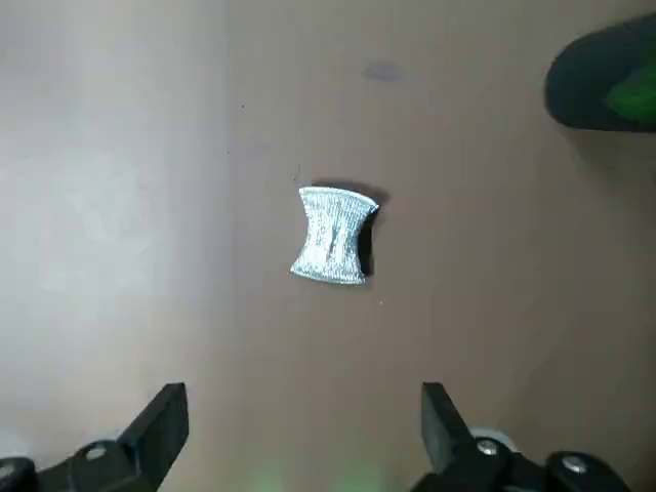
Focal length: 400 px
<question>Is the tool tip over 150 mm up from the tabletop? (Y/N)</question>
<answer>Y.</answer>
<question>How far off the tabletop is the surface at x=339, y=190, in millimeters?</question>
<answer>About 18 mm.</answer>
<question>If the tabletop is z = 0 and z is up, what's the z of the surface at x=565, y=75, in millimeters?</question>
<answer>About 30 mm.</answer>
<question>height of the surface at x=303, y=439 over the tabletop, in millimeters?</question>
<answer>About 0 mm.</answer>
